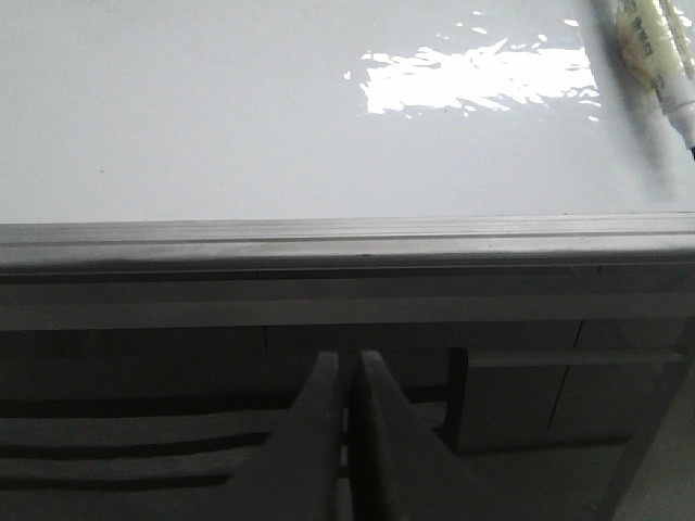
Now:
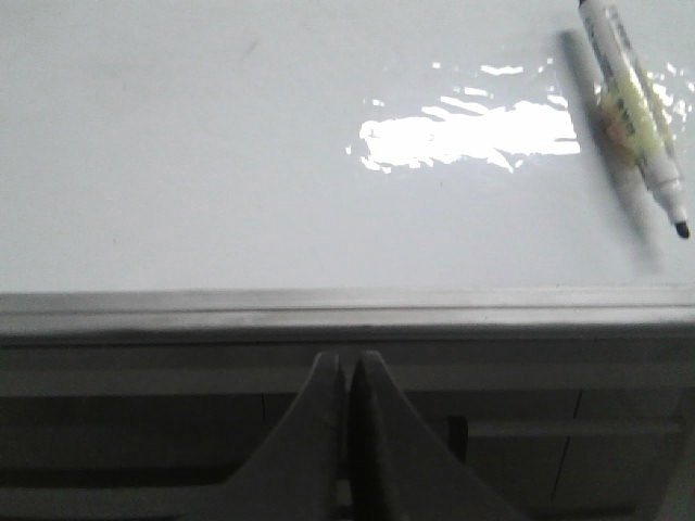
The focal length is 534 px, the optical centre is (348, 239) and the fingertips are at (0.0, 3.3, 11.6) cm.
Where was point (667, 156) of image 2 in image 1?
[685, 77]
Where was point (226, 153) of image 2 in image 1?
[216, 80]
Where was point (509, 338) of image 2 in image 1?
[513, 266]
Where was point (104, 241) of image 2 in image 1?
[91, 171]
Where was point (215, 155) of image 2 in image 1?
[205, 82]
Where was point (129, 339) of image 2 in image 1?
[122, 269]
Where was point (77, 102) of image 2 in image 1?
[56, 26]
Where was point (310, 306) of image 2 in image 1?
[307, 236]
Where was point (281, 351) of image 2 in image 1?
[279, 282]
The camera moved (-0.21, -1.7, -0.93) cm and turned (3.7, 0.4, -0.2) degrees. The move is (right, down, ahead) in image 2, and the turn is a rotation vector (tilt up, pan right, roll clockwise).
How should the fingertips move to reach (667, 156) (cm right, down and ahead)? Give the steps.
Match in image 1: (685, 77)
Lens distortion: small
Corrected for the turn = (685, 77) rotated by (-3.7, -0.4, 0.2) degrees = (675, 116)
Disparity in y = 116 - 156 = -40 px
Pixels from centre = 116 - 239 = -123 px
Depth = (focal length * move down - pixels from centre * move ahead) / disparity = (534 * (-1.7) - (-123) * (-0.93)) / (-40) = (-907.8 - 114.39) / (-40) = -1022.19 / (-40) = 25.6 cm
Right of the camera ~ 15.1 cm
Down from the camera ~ -3.9 cm
Offset = (right, down, depth) - fingertips = (15.1, -3.9, 25.6) - (0.0, 3.3, 11.6) = (15.1, -7.2, 14.0) cm
Between the fingers? no
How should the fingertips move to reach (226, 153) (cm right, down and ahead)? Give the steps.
Match in image 1: (216, 80)
Lens distortion: small
Corrected for the turn = (216, 80) rotated by (-3.7, -0.4, 0.2) degrees = (215, 116)
Disparity in y = 116 - 153 = -37 px
Pixels from centre = 116 - 239 = -123 px
Depth = (focal length * move down - pixels from centre * move ahead) / disparity = (534 * (-1.7) - (-123) * (-0.93)) / (-37) = (-907.8 - 114.39) / (-37) = -1022.19 / (-37) = 27.6 cm
Right of the camera = (x - centre x) * depth / focal length = (226 - 348) * 27.6 / 534 = -6.3 cm
Down from the camera = (y - centre y) * depth / focal length = (153 - 239) * 27.6 / 534 = -4.4 cm
Offset = (right, down, depth) - fingertips = (-6.3, -4.4, 27.6) - (0.0, 3.3, 11.6) = (-6.3, -7.7, 16.0) cm
Between the fingers? no
